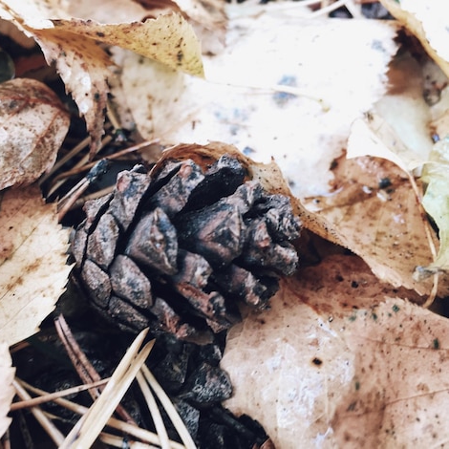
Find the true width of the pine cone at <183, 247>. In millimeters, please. Somewhere near 31 mm.
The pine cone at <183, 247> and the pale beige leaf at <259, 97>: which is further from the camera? That would be the pale beige leaf.
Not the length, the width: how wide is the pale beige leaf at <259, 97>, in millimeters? About 37 mm across.
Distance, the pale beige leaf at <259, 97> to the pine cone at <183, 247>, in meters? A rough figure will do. Estimated: 0.05 m.
